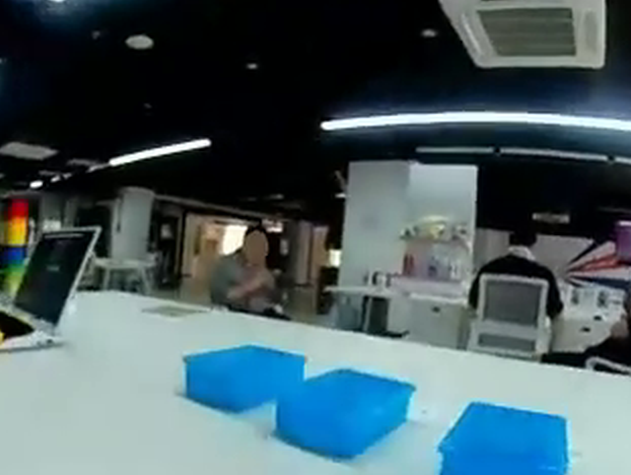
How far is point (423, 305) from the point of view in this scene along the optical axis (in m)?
3.281

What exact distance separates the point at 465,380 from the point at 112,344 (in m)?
0.739

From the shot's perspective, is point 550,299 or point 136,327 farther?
point 550,299

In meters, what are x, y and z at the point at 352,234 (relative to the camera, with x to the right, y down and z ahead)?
(0.437, -0.040, 5.177)

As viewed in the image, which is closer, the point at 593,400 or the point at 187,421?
the point at 187,421

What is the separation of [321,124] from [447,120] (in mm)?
1312

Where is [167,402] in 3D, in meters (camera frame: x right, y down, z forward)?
(-0.201, 0.219, 0.527)

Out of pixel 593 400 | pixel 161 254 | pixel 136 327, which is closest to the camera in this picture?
pixel 593 400

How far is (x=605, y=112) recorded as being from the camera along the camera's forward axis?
3.036 m

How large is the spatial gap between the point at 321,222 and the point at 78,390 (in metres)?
4.669

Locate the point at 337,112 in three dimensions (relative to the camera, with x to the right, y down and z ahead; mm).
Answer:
(219, -1238, 4140)

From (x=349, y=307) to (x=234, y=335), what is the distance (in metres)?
3.424

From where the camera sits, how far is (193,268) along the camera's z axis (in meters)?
4.817

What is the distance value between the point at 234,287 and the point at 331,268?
7.499 feet

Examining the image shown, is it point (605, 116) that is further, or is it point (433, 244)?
point (433, 244)

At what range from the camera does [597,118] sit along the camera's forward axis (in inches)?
122.32

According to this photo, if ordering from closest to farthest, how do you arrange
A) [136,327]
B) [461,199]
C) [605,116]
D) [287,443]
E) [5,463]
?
[5,463] < [287,443] < [136,327] < [605,116] < [461,199]

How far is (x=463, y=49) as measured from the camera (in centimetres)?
272.0

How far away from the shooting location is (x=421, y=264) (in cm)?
408.9

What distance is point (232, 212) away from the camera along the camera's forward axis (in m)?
5.004

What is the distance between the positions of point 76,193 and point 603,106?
6.035m

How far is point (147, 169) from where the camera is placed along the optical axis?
5.024 metres

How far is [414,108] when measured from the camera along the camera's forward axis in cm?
384.0
